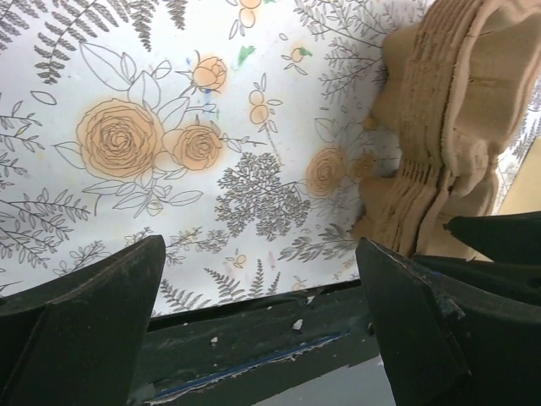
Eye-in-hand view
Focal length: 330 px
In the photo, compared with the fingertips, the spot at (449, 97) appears higher.
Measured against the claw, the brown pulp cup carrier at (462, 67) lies right.
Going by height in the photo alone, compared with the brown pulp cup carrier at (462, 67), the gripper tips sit lower.
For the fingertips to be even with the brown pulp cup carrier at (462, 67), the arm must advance 8.5cm.
